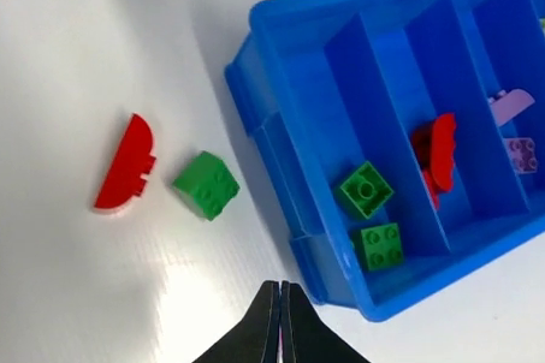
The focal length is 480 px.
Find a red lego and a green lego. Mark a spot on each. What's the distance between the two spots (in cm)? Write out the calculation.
Red lego: pixel (124, 182), depth ≈ 28.3 cm
Green lego: pixel (206, 184), depth ≈ 30.5 cm
Gap across the image ≈ 4.5 cm
Depth gap = 30.5 − 28.3 = 2.2 cm
Distance = √(gap across the image² + depth gap²) = √(4.5² + 2.2²) = 5.0 cm
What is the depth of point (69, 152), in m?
0.300
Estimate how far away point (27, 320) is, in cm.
28.3
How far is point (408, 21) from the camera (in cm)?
38.1
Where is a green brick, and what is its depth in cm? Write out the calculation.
Position in the image: (378, 244)
Edges: (374, 228), (382, 268)
Apparent size = √((382 − 374)² + (268 − 228)²) = 41 px
Physical size ≈ 3.0 cm
Distance = focal length × physical size ÷ apparent size = 480 × 3.0 ÷ 41 = 35.1 cm
